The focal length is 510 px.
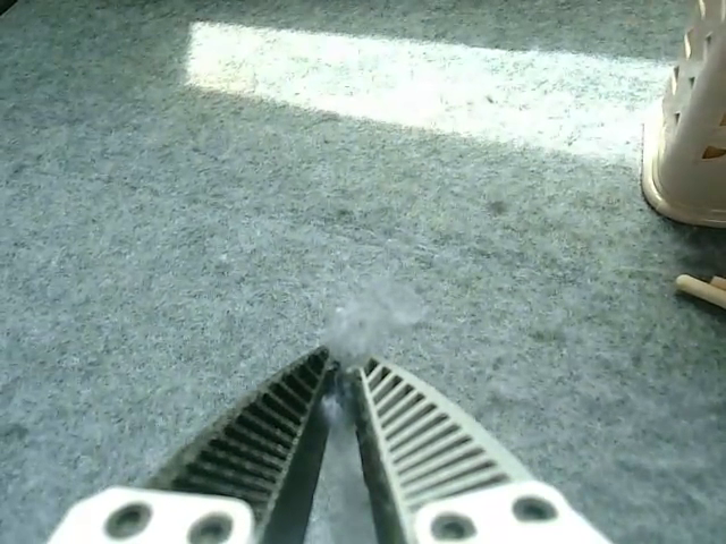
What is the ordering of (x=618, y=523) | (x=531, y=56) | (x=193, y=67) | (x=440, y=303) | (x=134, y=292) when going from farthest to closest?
(x=193, y=67), (x=531, y=56), (x=134, y=292), (x=440, y=303), (x=618, y=523)

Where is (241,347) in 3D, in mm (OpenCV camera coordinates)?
(-50, 31, 208)

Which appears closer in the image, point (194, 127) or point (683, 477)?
point (683, 477)

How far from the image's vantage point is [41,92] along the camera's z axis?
33.5cm

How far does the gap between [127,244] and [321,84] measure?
13.5cm

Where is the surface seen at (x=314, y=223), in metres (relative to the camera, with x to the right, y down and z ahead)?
(-0.022, -0.022, 0.236)

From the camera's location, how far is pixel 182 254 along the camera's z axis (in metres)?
0.240

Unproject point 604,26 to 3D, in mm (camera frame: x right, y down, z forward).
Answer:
(128, -130, 272)

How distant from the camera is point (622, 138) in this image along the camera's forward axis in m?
0.230

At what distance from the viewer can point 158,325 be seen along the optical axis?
220 mm

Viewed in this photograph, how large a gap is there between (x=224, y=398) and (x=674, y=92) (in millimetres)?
212

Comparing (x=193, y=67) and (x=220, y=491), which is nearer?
(x=220, y=491)

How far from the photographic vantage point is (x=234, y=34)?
13.06 inches

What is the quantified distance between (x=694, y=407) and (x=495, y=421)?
2.50 inches

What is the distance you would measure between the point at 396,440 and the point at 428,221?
13.9 cm

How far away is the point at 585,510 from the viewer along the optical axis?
15.7 centimetres

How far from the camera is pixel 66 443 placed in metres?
0.198

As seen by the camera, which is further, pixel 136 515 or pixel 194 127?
pixel 194 127

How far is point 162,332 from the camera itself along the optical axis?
0.715ft

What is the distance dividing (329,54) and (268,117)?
57 mm

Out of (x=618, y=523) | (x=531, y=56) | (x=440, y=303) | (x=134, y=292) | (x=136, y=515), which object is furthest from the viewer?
(x=531, y=56)

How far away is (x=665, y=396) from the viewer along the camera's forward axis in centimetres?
17.0

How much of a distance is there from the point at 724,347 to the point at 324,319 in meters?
0.143
